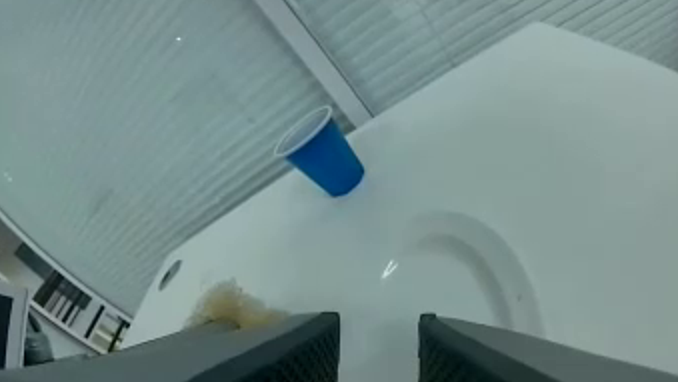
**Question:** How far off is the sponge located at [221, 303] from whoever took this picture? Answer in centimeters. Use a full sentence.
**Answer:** The distance from the camera to the sponge located at [221, 303] is 17.6 cm.

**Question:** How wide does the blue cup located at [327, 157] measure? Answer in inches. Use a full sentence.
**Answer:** Side to side, the width of the blue cup located at [327, 157] is about 2.1 in.

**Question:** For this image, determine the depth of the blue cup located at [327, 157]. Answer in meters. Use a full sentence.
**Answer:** The depth of the blue cup located at [327, 157] is 0.281 m.

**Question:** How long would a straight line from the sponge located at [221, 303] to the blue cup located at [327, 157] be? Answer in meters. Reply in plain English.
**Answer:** Straight-line distance, the sponge located at [221, 303] to the blue cup located at [327, 157]: 0.154 m.

